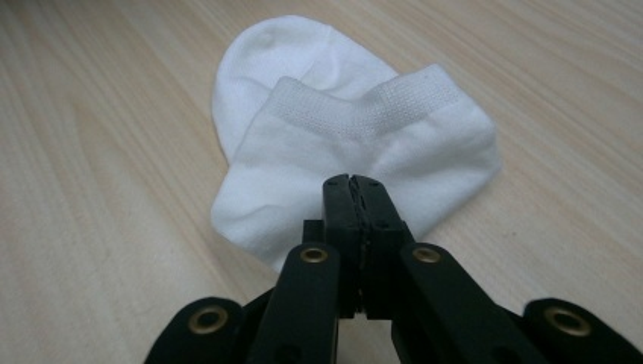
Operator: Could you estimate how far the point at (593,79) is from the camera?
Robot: I'd estimate 14.7 cm.
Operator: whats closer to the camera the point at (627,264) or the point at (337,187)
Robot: Pretty sure it's the point at (337,187).
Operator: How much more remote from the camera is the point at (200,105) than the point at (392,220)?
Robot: 6.1 cm, approximately.
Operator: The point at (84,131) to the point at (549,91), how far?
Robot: Approximately 19.6 cm.
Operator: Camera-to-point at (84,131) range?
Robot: About 13.0 cm from the camera.
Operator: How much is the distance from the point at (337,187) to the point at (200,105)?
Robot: I'd say 7.8 cm.
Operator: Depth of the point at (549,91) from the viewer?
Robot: I'd estimate 14.3 cm.
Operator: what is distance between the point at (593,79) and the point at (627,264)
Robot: roughly 8.3 cm
